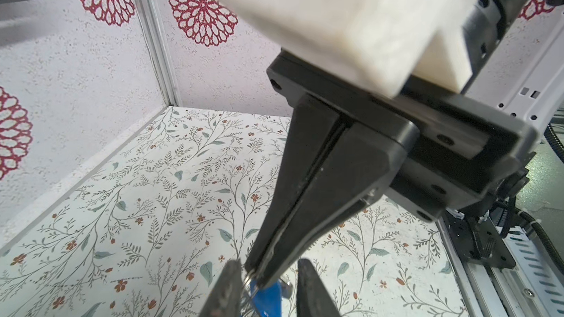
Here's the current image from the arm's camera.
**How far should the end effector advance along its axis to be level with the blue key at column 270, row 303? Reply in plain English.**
The along-axis distance from the fingertips to the blue key at column 270, row 303 works out to 0.5 centimeters.

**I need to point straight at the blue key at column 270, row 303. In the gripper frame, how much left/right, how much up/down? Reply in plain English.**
To line the gripper up with the blue key at column 270, row 303 in its own frame, it should move 0.2 centimeters to the right and 2.9 centimeters down.

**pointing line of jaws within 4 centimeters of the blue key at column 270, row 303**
Yes.

